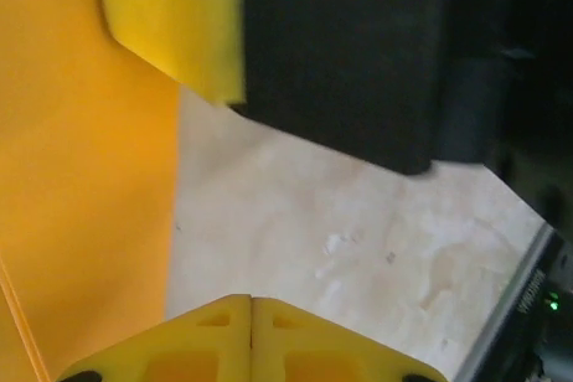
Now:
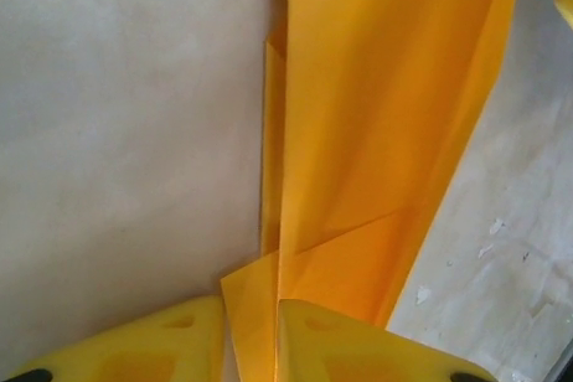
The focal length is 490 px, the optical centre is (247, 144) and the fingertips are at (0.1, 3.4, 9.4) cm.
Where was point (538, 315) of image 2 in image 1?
[433, 305]
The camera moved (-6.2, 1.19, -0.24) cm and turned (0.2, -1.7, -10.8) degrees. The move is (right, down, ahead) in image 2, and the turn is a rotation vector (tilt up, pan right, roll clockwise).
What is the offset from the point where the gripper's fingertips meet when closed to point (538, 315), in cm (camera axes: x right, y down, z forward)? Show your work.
Match in image 1: (433, 305)
Lens distortion: small
With the camera's turn undone = (433, 305) rotated by (-0.2, 1.7, 10.8) degrees = (416, 342)
Parallax in x = 416 - 538 = -122 px
Pixels from centre = 416 - 247 = 169 px
Depth = (focal length × move right - pixels from centre × move ahead) / parallax = (490 × (-6.2) - 169 × (-0.24)) / (-122) = (-3038 - (-40.56)) / (-122) = -2997.44 / (-122) = 24.6 cm
Right of the camera ≈ 14.9 cm
Down from the camera ≈ 8.7 cm
Offset = (right, down, depth) - fingertips = (14.9, 8.7, 24.6) - (0.1, 3.4, 9.4) = (14.8, 5.3, 15.2) cm
Between the fingers? no
